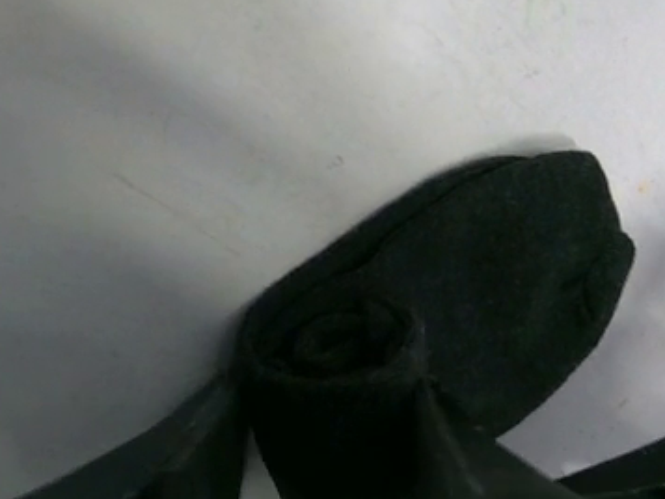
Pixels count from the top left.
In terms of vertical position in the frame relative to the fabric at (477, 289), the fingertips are further down.
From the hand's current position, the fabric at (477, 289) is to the right.
